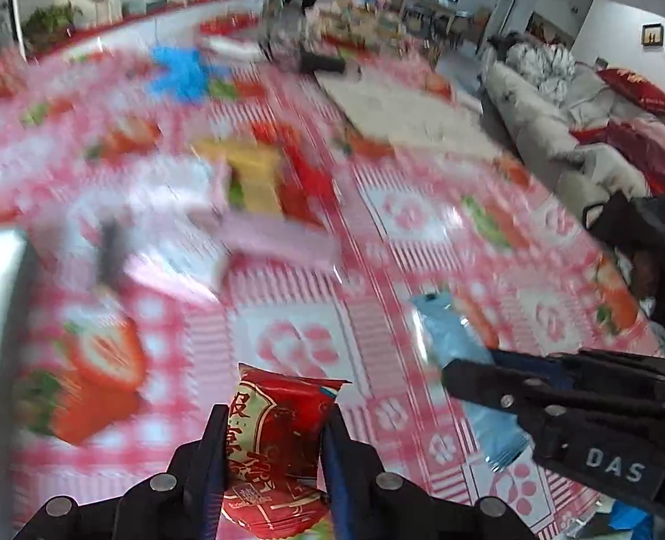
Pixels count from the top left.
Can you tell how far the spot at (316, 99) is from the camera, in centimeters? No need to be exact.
43 cm from the camera.
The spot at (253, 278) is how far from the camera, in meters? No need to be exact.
About 0.23 m from the camera.
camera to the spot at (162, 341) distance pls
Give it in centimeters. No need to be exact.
Maybe 18 cm.
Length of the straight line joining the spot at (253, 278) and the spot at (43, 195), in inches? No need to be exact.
Estimated: 8 in.
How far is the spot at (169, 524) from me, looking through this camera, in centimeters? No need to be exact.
It's about 5 cm away.
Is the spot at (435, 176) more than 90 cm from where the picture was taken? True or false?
false
